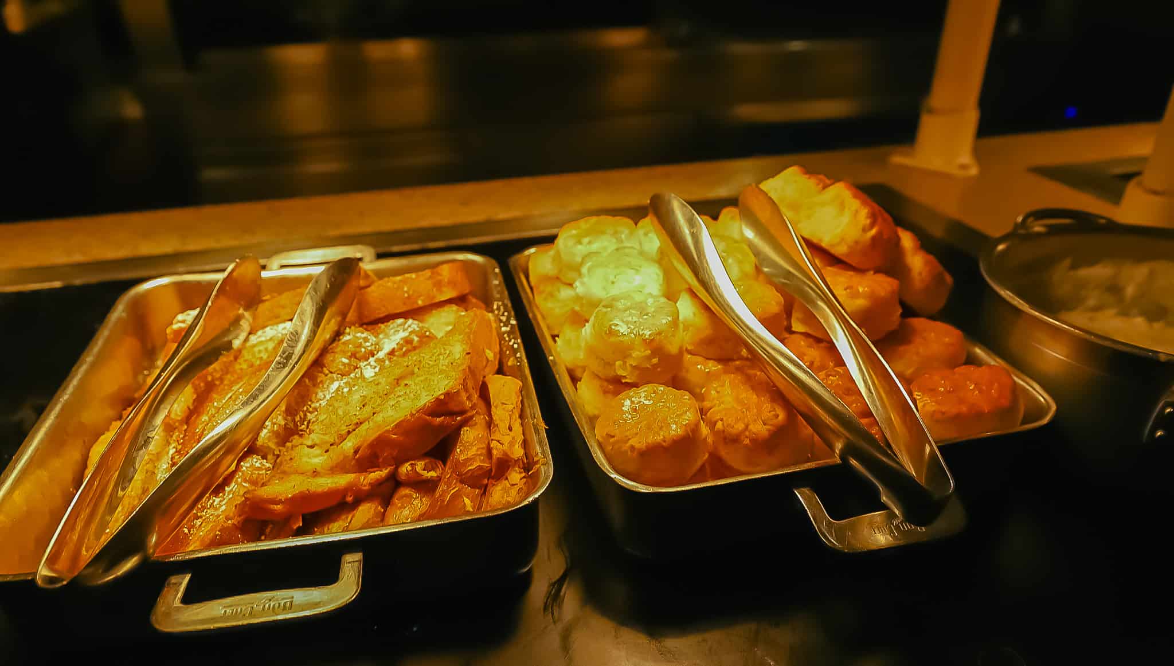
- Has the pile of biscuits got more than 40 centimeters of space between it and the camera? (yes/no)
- Yes
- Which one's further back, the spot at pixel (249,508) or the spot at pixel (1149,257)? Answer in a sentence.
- The spot at pixel (1149,257) is farther.
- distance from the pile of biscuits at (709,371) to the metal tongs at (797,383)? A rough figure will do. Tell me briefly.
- ~8 centimeters
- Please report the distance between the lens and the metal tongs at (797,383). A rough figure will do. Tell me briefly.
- Estimated at 47 centimeters.
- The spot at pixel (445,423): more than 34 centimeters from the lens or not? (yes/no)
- Yes
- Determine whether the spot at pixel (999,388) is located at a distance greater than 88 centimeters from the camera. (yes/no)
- No
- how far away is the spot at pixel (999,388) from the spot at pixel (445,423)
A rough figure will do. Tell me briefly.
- Roughly 35 centimeters in a straight line.
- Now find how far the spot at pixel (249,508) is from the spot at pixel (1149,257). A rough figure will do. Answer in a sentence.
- My estimate is 67 centimeters.
